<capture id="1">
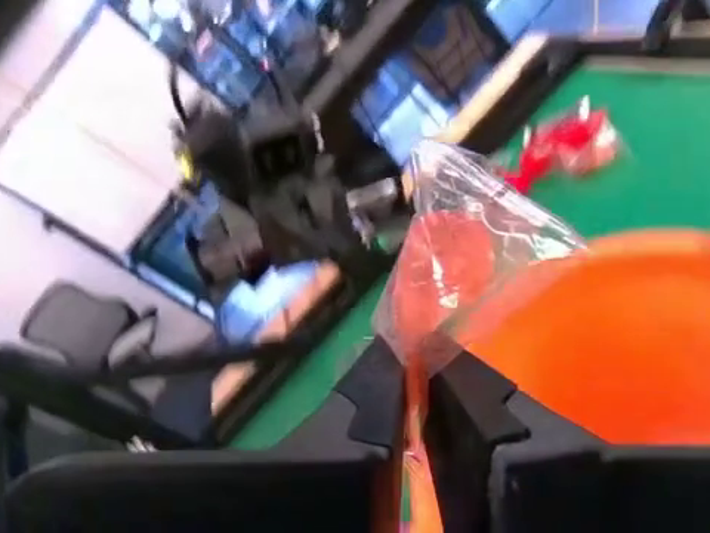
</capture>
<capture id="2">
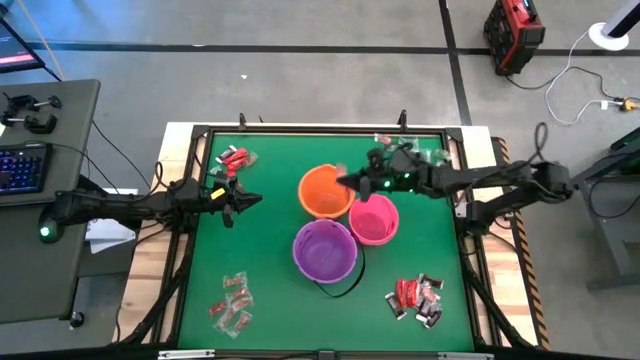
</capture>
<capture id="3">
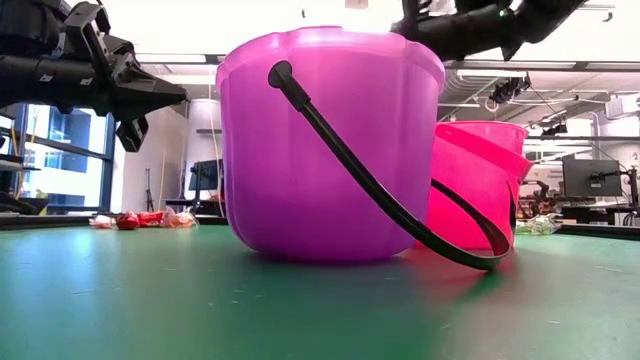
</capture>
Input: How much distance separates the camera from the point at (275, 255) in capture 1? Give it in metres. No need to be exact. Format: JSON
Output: {"value_m": 0.4}
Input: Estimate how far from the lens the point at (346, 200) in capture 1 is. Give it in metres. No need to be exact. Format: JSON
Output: {"value_m": 0.4}
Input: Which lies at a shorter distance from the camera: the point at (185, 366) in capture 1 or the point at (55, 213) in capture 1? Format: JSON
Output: {"value": "point at (185, 366) in capture 1"}
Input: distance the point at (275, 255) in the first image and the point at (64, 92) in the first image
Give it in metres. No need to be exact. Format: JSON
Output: {"value_m": 3.1}
